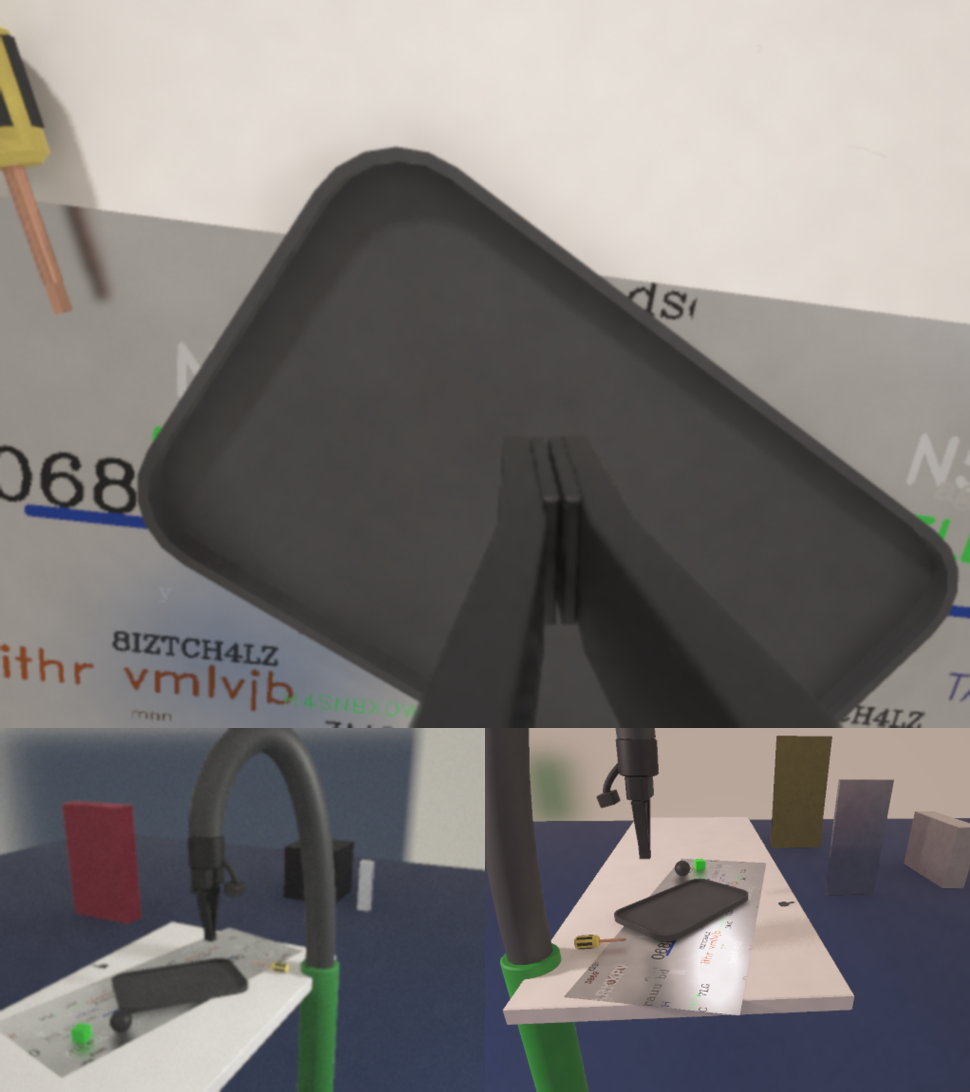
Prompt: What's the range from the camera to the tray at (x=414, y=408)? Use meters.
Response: 0.236 metres

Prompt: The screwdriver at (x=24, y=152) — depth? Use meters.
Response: 0.197 metres

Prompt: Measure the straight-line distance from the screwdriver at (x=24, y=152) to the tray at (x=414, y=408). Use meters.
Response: 0.146 metres

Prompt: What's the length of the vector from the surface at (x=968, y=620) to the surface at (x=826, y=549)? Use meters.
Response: 0.074 metres

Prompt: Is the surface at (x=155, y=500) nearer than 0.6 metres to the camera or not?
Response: Yes

